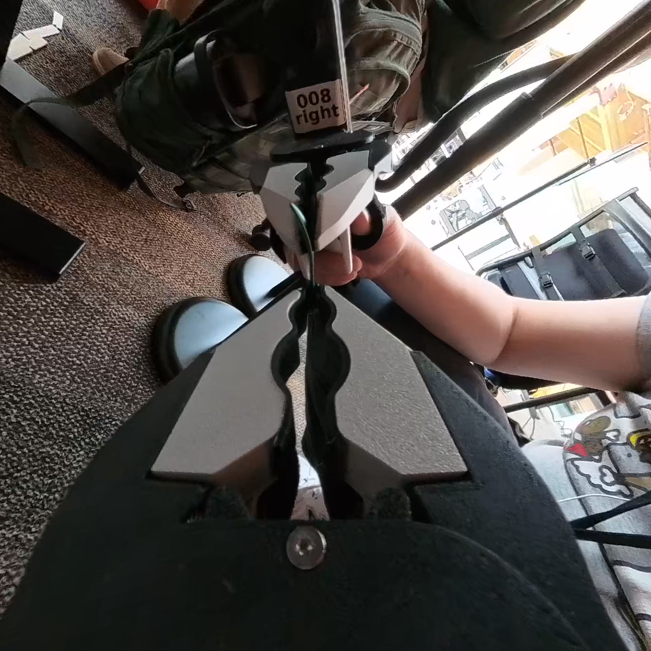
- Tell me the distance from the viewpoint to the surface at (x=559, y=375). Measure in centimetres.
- That's 37.4 cm.
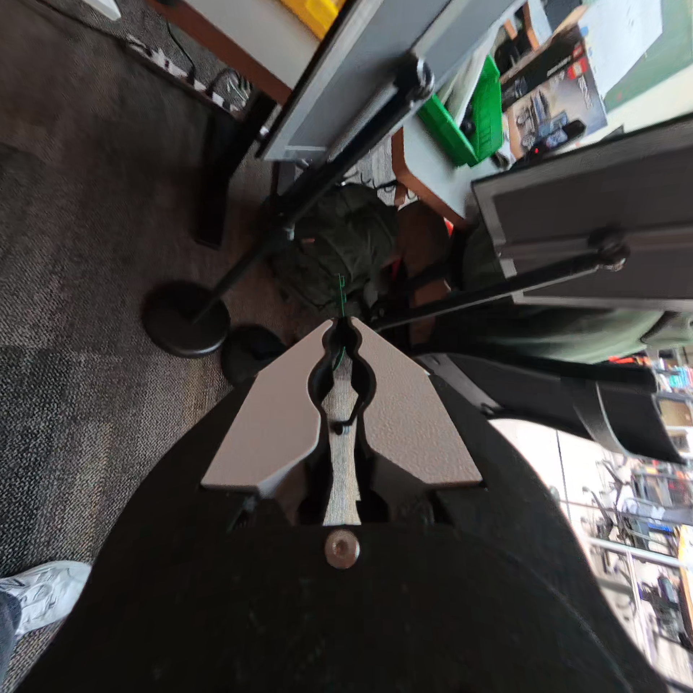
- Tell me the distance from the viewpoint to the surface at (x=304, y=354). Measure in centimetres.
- That's 10.6 cm.
